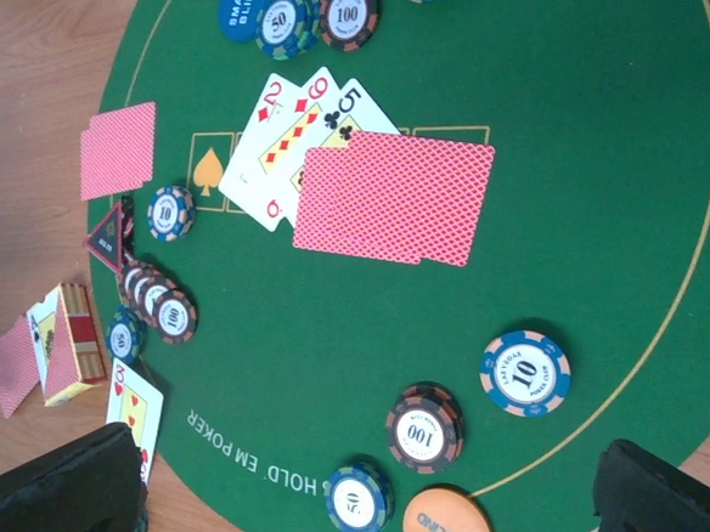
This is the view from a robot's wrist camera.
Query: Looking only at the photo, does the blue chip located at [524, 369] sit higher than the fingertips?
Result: Yes.
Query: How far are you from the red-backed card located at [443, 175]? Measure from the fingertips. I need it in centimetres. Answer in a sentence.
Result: The red-backed card located at [443, 175] is located 18.8 cm from the end effector's fingertips.
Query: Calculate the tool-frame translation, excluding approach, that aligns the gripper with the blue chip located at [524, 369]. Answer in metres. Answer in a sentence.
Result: In the gripper's own frame, pointing the fingers straight at the blue chip located at [524, 369] calls for a shift of 0.070 m right and 0.057 m down.
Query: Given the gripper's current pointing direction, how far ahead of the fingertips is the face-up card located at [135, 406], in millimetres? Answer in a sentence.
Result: Ignoring sideways offset, the face-up card located at [135, 406] is ahead of the fingertips along the gripper's axis by 220 mm.
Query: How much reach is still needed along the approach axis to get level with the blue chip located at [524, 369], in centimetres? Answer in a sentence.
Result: The approach-axis offset between the TCP and the blue chip located at [524, 369] is 11.3 cm.
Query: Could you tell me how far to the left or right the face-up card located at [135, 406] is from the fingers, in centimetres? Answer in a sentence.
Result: I need to move sideways to line up with the face-up card located at [135, 406], and the move is 18.6 cm left.
